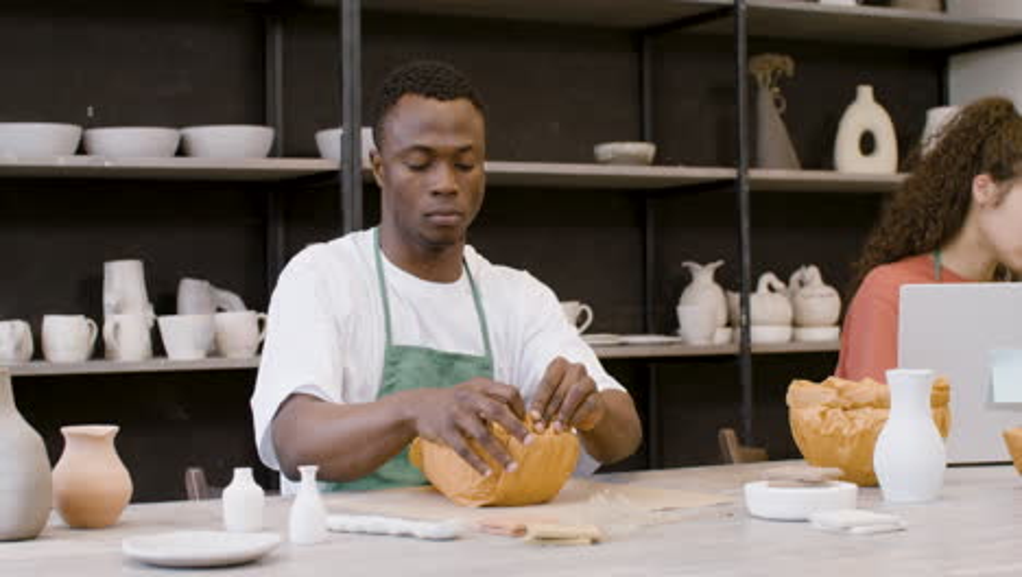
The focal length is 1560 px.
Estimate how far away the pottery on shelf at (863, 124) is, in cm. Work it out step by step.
Opposite edges: (865, 84), (865, 174)
Real size ≈ 25.7 cm
Apparent size = 174 - 84 = 90 px
Depth = focal length * real size / apparent size = 1560 * 25.7 / 90 = 445.5 cm
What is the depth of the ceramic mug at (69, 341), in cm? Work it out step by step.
Opposite edges: (41, 337), (97, 337)
Real size ≈ 12.7 cm
Apparent size = 97 - 41 = 56 px
Depth = focal length * real size / apparent size = 1560 * 12.7 / 56 = 353.8 cm
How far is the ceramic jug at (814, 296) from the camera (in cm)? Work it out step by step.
Opposite edges: (813, 264), (813, 327)
Real size ≈ 17.4 cm
Apparent size = 327 - 264 = 63 px
Depth = focal length * real size / apparent size = 1560 * 17.4 / 63 = 430.9 cm
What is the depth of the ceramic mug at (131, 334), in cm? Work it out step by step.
Opposite edges: (103, 337), (151, 337)
Real size ≈ 10.9 cm
Apparent size = 151 - 103 = 48 px
Depth = focal length * real size / apparent size = 1560 * 10.9 / 48 = 354.2 cm
